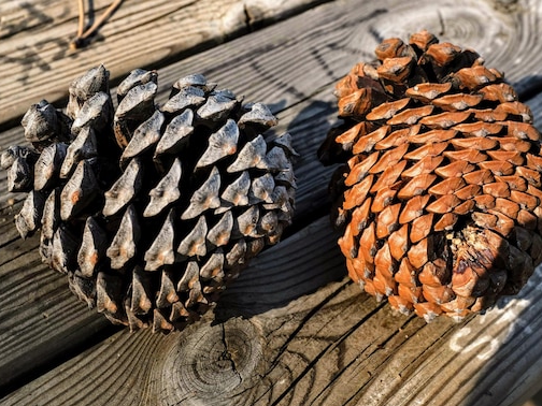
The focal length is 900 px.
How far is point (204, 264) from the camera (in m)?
0.371
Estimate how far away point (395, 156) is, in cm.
37.9
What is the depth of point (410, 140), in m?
0.379
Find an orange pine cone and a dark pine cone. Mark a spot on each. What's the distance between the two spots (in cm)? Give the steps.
Orange pine cone: pixel (441, 179), depth ~ 37.3 cm
Dark pine cone: pixel (151, 192), depth ~ 35.7 cm
Gap across the image ~ 11.8 cm
Depth gap = 37.3 - 35.7 = 1.6 cm
Distance = sqrt(gap across the image**2 + depth gap**2) = sqrt(11.8**2 + 1.6**2) = 11.9 cm
